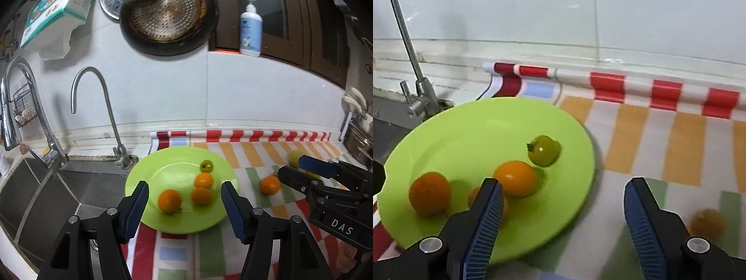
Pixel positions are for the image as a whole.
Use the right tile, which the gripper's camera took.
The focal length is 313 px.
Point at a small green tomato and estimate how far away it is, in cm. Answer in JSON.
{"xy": [544, 149], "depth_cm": 28.8}
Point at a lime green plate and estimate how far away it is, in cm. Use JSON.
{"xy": [569, 159], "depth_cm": 29.2}
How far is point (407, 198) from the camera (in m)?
0.266
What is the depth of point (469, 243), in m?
0.079
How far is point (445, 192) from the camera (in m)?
0.248
